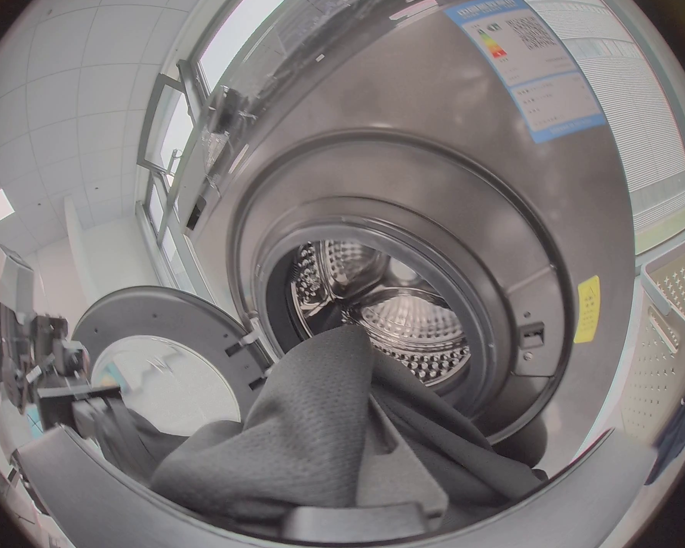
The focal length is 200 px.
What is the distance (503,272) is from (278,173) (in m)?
0.22

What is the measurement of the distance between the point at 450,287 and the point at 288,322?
0.928 feet

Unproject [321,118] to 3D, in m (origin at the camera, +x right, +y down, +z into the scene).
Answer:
(-0.016, -0.125, 0.134)

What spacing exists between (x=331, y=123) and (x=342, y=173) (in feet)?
0.14

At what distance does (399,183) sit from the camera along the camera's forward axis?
5.40 inches

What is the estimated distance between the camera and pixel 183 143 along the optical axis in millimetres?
1409

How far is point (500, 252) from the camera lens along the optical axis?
11.9 cm

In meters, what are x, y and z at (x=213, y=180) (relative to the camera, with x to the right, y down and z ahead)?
(-0.177, -0.129, 0.226)

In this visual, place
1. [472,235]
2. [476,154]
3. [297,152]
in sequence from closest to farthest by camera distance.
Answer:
[476,154]
[472,235]
[297,152]

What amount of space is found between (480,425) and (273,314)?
12.91 inches

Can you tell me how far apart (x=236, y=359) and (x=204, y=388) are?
0.08 m

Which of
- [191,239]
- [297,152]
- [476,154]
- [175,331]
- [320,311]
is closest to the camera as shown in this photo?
[476,154]

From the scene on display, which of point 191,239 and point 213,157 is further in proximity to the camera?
point 191,239

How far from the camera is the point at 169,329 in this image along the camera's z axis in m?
0.26

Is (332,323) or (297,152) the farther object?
(332,323)

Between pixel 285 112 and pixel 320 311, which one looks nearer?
pixel 285 112

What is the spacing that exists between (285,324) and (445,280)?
10.89 inches

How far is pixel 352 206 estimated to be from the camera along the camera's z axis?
0.539 ft

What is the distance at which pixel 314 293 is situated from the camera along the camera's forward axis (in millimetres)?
576

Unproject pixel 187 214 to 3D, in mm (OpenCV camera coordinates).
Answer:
(-282, -109, 296)

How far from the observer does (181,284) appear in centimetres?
267.6

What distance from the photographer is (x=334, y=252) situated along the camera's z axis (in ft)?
1.82

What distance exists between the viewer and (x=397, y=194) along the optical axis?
142 millimetres
